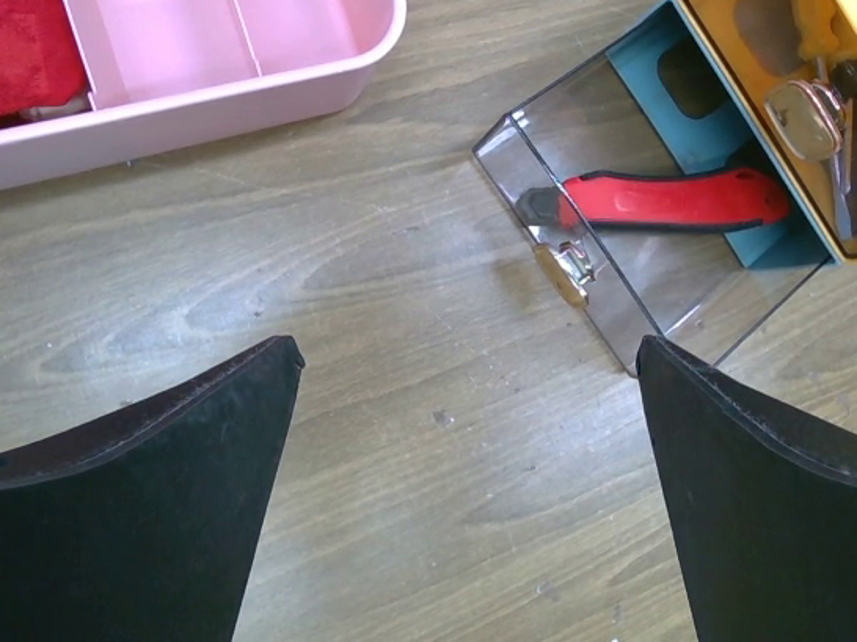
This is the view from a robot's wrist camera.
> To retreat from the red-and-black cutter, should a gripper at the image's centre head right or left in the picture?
Left.
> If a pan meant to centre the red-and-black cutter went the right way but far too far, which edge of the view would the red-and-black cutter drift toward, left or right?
Left.
